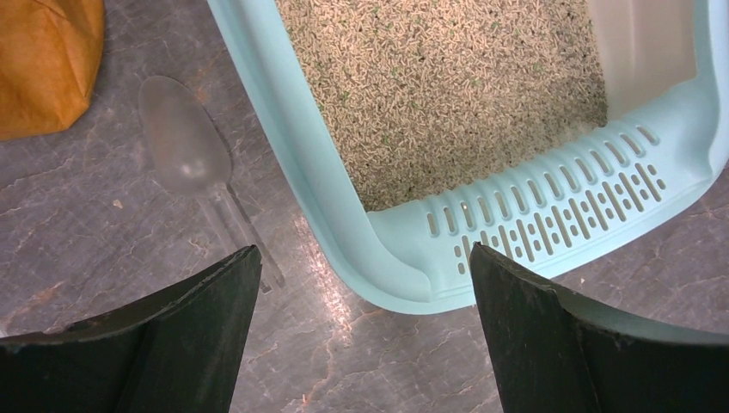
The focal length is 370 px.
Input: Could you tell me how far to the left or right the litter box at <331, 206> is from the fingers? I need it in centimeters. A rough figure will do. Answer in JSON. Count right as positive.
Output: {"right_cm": -2}
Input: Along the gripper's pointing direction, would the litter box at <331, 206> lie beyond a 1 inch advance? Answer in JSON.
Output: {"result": true}
